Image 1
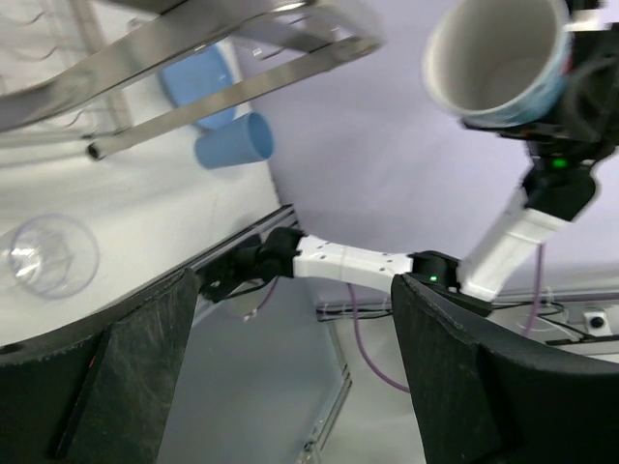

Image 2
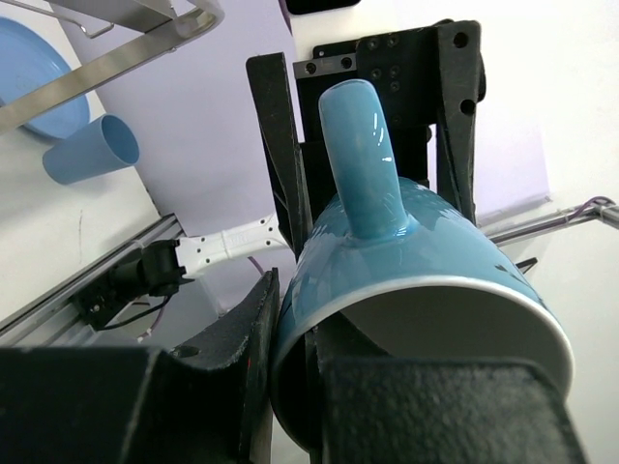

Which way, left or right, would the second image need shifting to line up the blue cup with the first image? right
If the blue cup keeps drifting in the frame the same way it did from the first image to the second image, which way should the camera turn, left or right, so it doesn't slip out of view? left
